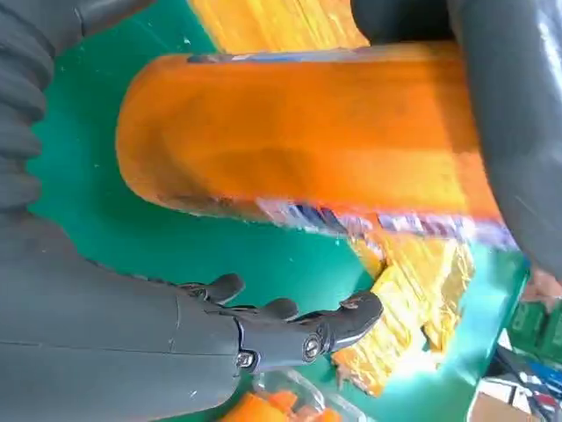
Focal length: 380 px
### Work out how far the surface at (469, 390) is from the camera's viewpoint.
69.3 cm

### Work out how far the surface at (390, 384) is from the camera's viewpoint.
48.6 cm

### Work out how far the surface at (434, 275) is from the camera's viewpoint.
50.8 cm

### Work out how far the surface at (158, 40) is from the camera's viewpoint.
22.5 cm

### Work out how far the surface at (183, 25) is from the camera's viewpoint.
23.4 cm

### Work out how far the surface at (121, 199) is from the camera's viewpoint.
22.5 cm

